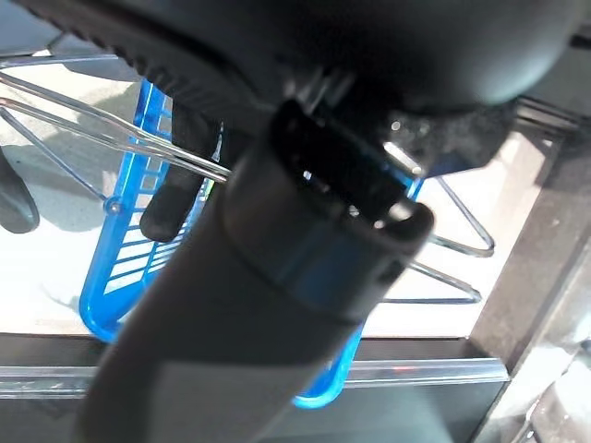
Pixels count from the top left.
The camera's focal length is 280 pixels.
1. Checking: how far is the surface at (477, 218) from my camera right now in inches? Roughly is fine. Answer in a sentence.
The camera sees the surface at (477, 218) at a depth of 23 inches.
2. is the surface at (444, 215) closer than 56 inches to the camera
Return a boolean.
True
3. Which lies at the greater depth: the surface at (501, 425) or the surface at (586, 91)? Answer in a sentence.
When the surface at (501, 425) and the surface at (586, 91) are compared by camera distance, the farther is the surface at (501, 425).
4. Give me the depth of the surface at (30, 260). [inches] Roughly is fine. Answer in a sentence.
From where the picture was taken, the surface at (30, 260) is about 18 inches away.
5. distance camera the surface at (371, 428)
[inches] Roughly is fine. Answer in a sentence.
The surface at (371, 428) appears at a camera distance of 24 inches.
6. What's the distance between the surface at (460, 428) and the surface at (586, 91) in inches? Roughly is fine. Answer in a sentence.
distance from the surface at (460, 428) to the surface at (586, 91) is roughly 29 inches
